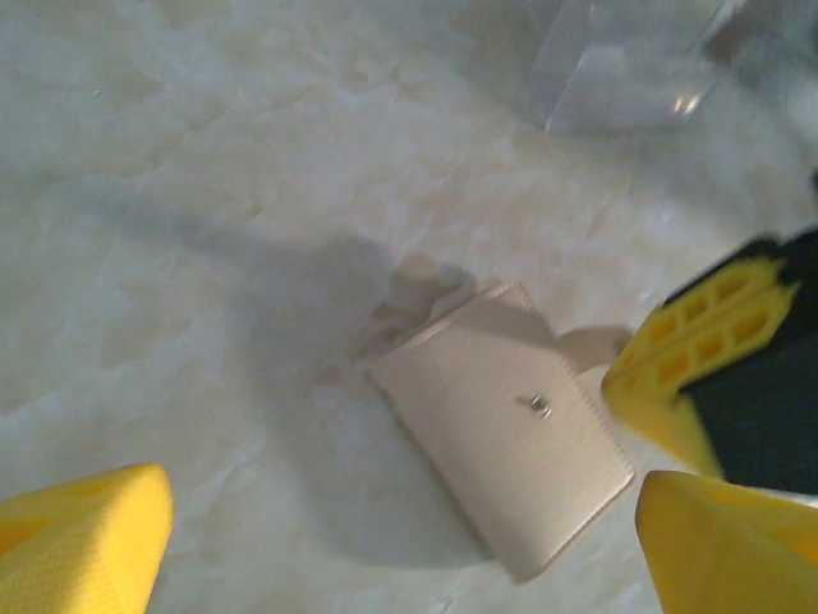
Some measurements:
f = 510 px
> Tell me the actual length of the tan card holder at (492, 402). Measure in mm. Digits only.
102
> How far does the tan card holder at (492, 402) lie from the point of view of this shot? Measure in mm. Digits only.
203
